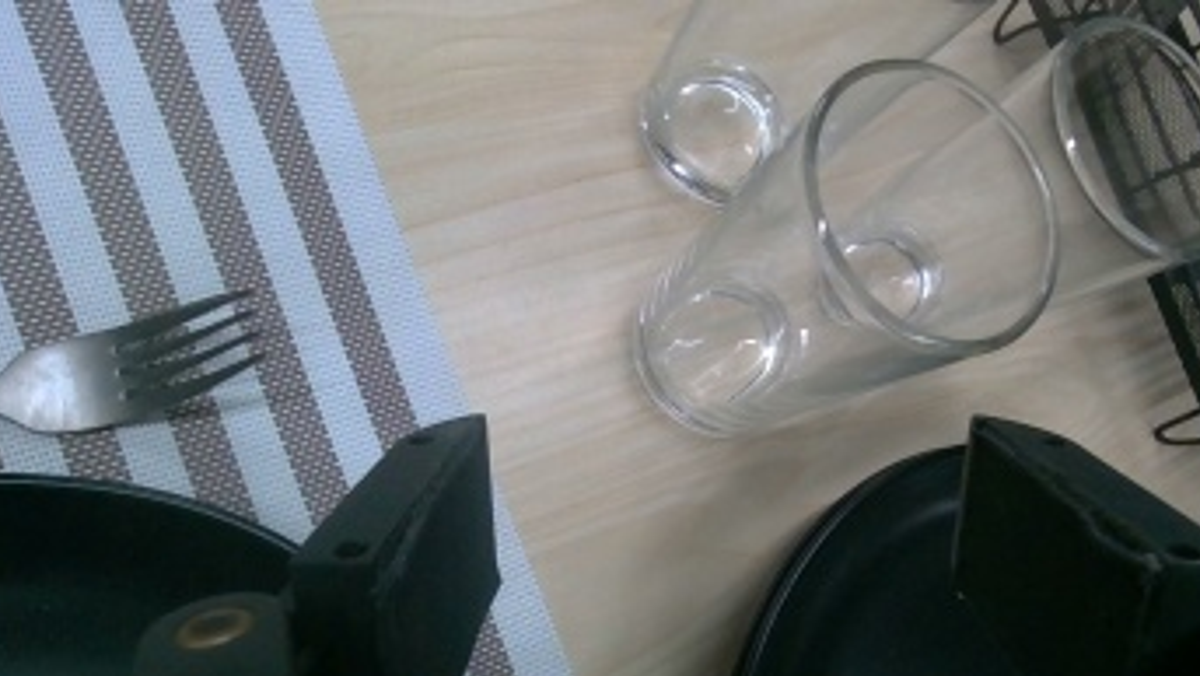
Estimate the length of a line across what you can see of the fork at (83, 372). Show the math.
Actual size ≈ 2.3 cm
Edge pixels: (73, 336), (100, 427)
Size in pixels = sqrt((100 - 73)^2 + (427 - 336)^2) = 95 px
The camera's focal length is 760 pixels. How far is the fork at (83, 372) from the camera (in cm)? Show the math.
Distance from the camera = focal length * actual size / size in pixels = 760 * 2.3 / 95 = 18.4 cm
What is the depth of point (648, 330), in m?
0.22
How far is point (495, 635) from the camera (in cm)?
20.7
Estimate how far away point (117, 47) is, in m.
0.20
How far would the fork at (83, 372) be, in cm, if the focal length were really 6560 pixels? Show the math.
Distance from the camera = focal length * actual size / size in pixels = 6560 * 2.3 / 95 = 158.8 cm
